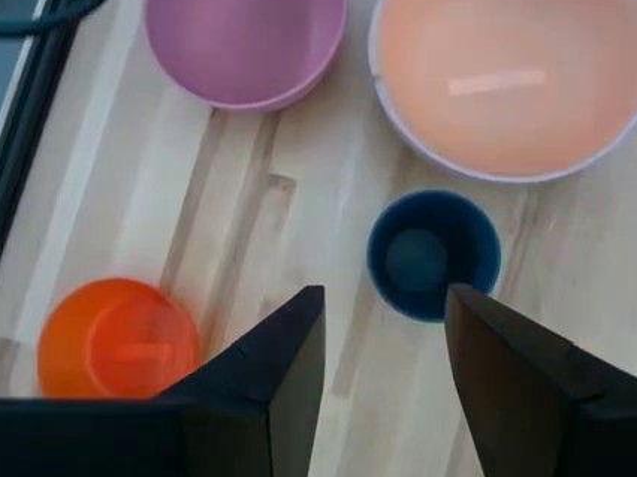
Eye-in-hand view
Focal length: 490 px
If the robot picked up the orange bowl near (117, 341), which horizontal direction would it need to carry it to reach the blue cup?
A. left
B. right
B. right
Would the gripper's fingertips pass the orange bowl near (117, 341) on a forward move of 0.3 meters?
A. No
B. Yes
B. Yes
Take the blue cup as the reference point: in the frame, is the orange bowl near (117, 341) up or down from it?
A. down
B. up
A. down
